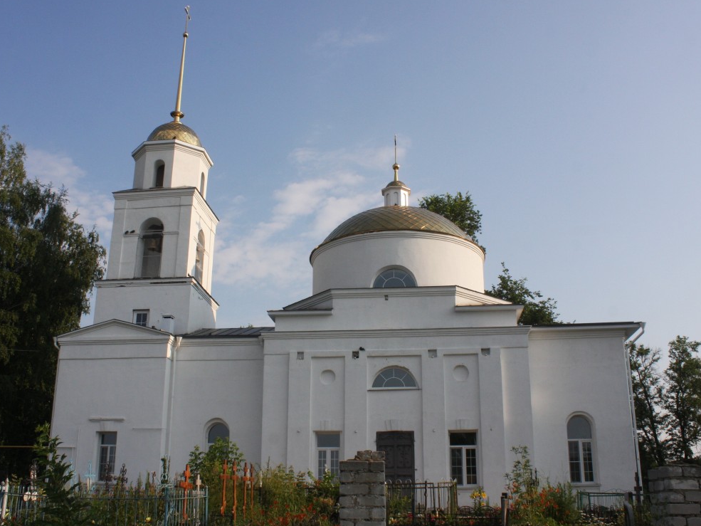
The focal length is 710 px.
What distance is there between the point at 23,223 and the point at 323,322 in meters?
14.0

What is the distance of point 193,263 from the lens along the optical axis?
21483 millimetres

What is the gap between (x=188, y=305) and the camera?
20.5 metres

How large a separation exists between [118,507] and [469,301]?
11.9m

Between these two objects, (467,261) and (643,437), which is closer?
(467,261)

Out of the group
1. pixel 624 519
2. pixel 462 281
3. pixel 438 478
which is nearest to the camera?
pixel 624 519

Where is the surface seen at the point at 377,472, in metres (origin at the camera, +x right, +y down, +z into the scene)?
(0.34, 2.62, 8.87)

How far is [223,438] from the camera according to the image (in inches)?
757

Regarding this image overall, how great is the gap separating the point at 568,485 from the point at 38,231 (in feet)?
65.1

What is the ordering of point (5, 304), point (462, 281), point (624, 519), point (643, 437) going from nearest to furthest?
point (624, 519), point (462, 281), point (5, 304), point (643, 437)

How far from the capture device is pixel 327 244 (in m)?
22.1

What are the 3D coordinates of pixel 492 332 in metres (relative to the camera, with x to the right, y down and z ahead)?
(3.65, 1.80, 18.32)

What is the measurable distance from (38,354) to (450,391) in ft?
48.6

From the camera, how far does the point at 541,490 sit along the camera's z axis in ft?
50.1

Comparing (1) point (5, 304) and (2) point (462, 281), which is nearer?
(2) point (462, 281)

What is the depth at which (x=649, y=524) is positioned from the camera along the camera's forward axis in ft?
34.7

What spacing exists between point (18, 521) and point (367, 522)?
15.9 feet

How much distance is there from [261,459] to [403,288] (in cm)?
573

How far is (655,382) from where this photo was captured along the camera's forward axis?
105 feet

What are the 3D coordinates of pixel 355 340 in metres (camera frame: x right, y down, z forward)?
(0.13, 2.04, 18.63)

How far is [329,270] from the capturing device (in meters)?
21.7

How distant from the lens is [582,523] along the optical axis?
452 inches

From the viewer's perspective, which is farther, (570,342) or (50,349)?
(50,349)
